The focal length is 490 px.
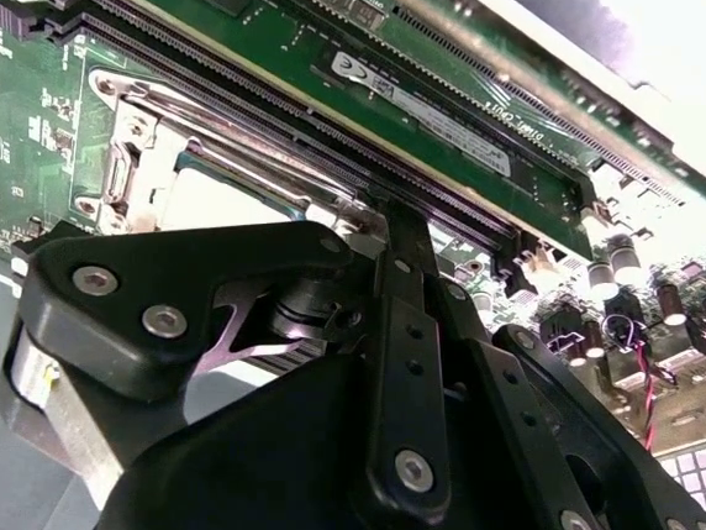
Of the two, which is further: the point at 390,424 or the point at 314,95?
the point at 314,95

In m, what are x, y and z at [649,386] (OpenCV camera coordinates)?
(0.093, 0.038, 0.151)

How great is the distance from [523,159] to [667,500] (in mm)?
81

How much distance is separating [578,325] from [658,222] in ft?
0.146

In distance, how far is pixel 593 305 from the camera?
0.559 ft

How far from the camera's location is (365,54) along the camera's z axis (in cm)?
11.3

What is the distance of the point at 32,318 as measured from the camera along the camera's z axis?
0.238ft

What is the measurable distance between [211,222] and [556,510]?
132 millimetres

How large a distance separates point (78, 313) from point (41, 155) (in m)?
0.125

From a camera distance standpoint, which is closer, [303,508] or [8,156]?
[303,508]

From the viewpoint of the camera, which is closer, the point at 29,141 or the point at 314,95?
the point at 314,95

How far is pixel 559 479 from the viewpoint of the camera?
0.074 metres

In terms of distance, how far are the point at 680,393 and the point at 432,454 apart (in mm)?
146

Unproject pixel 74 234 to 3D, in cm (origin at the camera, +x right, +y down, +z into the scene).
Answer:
(-10.6, -1.2, 18.8)

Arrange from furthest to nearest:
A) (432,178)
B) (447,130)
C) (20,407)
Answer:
(432,178) → (447,130) → (20,407)

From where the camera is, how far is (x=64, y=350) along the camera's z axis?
7.3 centimetres

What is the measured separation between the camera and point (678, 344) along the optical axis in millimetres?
159

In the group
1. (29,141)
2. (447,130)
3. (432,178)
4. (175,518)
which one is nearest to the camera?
(175,518)

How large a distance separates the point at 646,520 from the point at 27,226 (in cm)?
22.1

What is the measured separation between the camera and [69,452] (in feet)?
0.248

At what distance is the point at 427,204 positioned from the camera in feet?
0.478

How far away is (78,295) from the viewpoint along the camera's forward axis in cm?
7.1

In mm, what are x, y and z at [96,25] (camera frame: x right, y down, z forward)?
(-64, -60, 121)
